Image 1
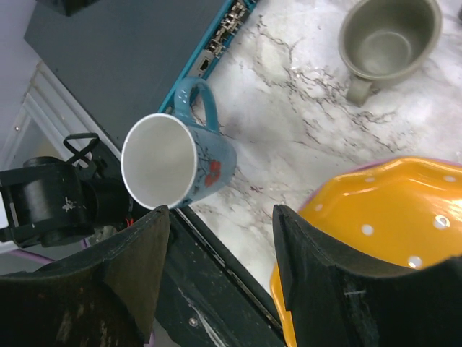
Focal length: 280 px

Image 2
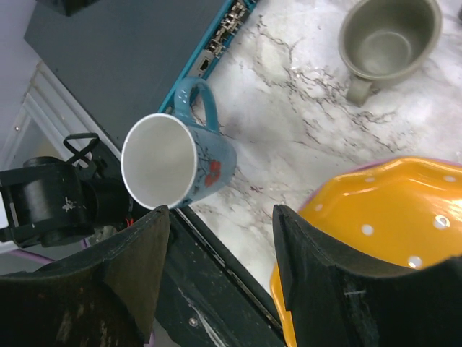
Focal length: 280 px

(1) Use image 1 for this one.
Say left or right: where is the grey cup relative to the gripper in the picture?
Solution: right
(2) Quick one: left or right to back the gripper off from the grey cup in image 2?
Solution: left
